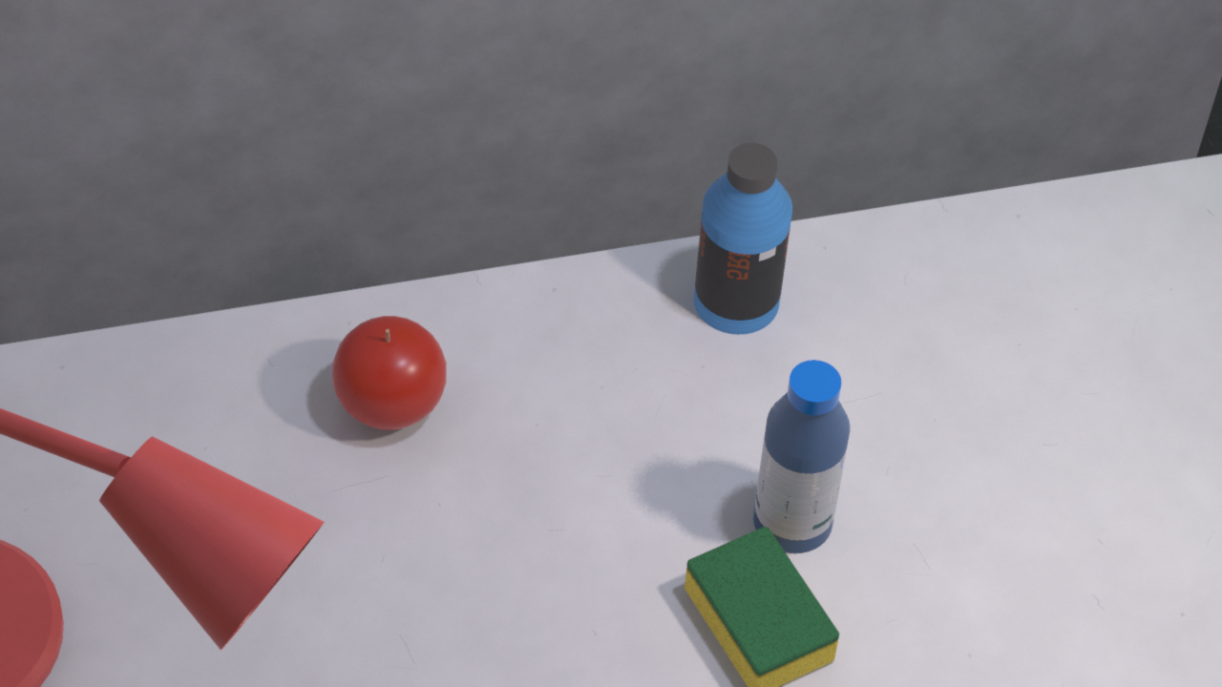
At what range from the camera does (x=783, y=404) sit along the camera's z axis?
1587 mm

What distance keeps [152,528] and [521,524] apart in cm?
41.6

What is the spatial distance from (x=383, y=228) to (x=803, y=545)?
737 mm

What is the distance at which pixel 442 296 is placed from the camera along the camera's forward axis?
5.834ft

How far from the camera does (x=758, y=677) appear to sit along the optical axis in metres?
1.588

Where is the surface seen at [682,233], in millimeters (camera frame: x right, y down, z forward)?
(62, -96, 2392)

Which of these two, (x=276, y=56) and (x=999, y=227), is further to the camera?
(x=276, y=56)

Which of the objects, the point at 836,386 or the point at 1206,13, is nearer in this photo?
the point at 836,386

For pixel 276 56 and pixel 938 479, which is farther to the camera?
pixel 276 56

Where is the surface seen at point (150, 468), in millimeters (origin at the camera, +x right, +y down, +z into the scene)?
(-217, 59, 1294)

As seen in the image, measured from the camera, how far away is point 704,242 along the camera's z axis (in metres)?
1.721

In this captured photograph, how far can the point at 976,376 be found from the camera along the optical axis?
1.755 metres

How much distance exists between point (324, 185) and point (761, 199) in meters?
0.643

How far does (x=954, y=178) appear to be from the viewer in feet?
7.936

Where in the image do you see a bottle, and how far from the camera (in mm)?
(743,243), 1694 mm

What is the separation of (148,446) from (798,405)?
0.421 meters

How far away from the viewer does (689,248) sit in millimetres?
1810

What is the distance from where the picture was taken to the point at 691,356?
1.756 meters
